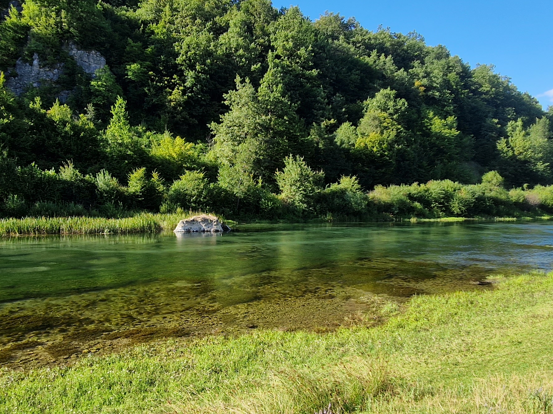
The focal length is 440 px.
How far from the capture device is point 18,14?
229 ft

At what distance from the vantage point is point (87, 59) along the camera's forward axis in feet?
234

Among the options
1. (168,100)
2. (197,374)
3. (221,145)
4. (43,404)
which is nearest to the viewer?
(43,404)

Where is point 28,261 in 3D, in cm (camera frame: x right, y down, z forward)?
(-1226, 268, 2064)

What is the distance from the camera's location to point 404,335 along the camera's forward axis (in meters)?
10.5

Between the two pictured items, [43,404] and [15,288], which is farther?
[15,288]

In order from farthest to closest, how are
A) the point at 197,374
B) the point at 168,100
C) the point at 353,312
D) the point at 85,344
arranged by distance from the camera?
the point at 168,100 > the point at 353,312 > the point at 85,344 > the point at 197,374

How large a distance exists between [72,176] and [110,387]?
40.3m

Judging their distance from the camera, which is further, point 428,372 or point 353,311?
point 353,311

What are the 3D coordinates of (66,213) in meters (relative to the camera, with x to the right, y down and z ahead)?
(-19.65, 0.64, 39.52)

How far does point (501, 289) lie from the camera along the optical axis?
16176 millimetres

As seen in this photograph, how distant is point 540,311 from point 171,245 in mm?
21799

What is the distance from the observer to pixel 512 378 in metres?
6.68

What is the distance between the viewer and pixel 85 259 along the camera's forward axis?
2175cm

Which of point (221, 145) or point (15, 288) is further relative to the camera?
point (221, 145)

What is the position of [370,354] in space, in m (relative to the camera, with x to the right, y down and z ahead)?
(1.80, 2.95, 8.99)

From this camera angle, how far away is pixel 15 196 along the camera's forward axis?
3674 centimetres

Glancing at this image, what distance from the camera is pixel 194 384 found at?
7.33m

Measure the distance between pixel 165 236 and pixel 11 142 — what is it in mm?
25443

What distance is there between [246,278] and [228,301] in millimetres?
4037

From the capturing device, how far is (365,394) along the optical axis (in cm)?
633

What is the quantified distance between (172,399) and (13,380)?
3.04 metres

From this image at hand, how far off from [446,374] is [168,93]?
7321cm
